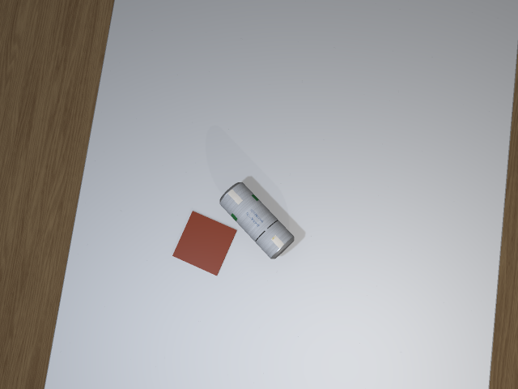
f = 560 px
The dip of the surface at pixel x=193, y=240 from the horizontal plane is 0 deg.
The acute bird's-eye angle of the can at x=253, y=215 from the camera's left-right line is 47 deg.
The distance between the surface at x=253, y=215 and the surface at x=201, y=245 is 0.117 m.
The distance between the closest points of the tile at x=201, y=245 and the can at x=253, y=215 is 0.016 m.
